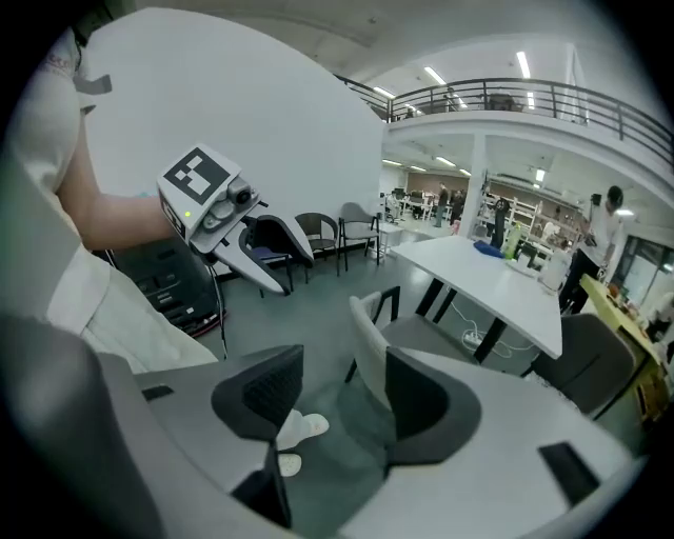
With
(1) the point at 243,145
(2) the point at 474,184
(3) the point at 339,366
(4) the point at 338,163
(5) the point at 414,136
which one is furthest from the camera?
(5) the point at 414,136

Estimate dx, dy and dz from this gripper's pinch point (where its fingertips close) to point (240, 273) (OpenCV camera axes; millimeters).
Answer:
(-99, -49, 46)

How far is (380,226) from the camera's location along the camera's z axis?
2.32 meters

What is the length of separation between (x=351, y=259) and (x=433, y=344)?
1.80 metres

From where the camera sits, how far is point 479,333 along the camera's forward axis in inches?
44.21

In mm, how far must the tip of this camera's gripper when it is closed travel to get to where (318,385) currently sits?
998

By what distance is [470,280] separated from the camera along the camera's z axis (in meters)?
0.47

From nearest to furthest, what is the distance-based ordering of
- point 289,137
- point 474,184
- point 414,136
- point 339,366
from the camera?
point 339,366
point 289,137
point 474,184
point 414,136

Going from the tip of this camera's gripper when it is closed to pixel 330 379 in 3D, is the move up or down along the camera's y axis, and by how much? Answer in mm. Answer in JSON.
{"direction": "down", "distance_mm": 637}

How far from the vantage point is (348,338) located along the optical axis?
3.818 ft

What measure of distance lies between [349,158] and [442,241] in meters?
1.74

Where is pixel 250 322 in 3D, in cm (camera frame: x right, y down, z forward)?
(-77.6, 45.5, 122.6)

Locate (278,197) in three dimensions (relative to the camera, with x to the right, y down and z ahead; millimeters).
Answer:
(-679, -799, 1598)

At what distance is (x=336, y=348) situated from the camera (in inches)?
42.61

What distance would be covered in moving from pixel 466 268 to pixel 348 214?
1749 mm

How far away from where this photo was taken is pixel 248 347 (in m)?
1.02

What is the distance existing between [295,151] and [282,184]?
40.2 centimetres

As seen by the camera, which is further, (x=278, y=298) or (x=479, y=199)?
(x=479, y=199)

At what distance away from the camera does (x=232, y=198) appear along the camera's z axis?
145 mm

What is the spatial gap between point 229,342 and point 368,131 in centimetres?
294.6

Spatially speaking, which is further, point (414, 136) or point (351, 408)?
point (414, 136)

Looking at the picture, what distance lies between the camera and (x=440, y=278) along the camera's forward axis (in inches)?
19.40

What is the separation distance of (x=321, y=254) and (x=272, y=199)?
101.8 cm

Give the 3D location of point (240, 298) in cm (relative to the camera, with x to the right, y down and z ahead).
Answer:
(-102.9, 29.6, 147.4)

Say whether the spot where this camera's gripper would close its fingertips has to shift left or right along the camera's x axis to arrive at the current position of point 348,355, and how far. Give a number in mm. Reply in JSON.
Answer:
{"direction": "right", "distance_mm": 61}

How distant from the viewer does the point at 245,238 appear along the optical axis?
17.2 centimetres
